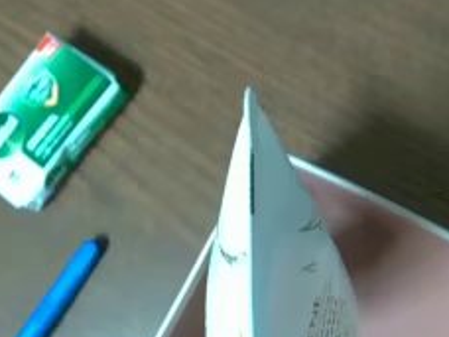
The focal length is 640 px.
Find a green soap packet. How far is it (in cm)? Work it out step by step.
Pixel: (60, 101)
Edges: (2, 92), (81, 154)
Size in pixels = √((81 − 2)² + (154 − 92)²) = 100 px
Physical size ≈ 5.6 cm
Depth = focal length × physical size ÷ size in pixels = 640 × 5.6 ÷ 100 = 35.8 cm
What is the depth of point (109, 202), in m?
0.36
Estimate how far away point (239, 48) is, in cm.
36.5
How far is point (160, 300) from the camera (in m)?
0.35
